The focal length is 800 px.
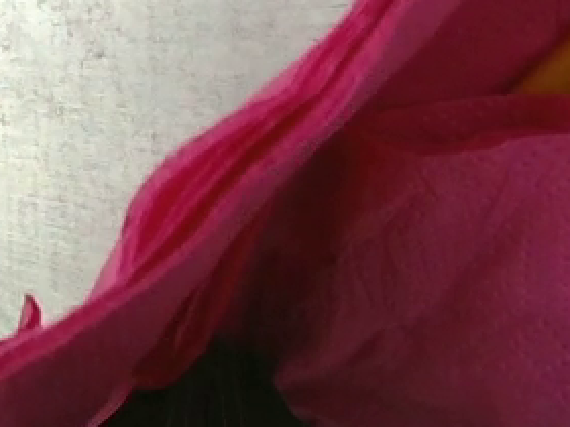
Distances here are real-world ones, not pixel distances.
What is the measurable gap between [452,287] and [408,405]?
0.02 meters

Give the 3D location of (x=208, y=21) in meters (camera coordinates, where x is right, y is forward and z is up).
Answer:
(-0.015, 0.154, 0.037)

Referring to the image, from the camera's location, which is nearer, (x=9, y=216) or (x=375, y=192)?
(x=375, y=192)

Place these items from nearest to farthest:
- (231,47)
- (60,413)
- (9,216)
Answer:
(60,413) → (231,47) → (9,216)

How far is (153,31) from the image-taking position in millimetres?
164

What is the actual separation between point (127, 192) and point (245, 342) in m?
0.06

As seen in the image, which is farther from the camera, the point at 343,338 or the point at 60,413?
the point at 343,338

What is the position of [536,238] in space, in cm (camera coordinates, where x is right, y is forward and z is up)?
(3.1, 10.2, -0.3)

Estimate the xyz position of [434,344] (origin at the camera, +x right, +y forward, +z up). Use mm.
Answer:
(21, 114, -18)

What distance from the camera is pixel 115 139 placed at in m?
0.18

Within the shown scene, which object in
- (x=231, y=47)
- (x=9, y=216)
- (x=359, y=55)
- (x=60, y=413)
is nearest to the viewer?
(x=60, y=413)

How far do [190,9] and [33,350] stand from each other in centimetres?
9.6

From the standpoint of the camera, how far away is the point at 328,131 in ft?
0.34

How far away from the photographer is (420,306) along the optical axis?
11.4cm

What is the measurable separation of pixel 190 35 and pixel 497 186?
78 millimetres

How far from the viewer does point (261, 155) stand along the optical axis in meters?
0.10

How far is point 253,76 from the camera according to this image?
15.0 cm

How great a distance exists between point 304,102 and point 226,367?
0.04 metres

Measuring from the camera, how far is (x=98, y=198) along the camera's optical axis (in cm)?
18.3

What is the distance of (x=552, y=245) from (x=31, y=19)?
13.7 cm

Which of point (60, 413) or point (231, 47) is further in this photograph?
point (231, 47)

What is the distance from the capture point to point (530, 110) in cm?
10.5

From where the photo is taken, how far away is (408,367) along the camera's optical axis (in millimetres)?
117
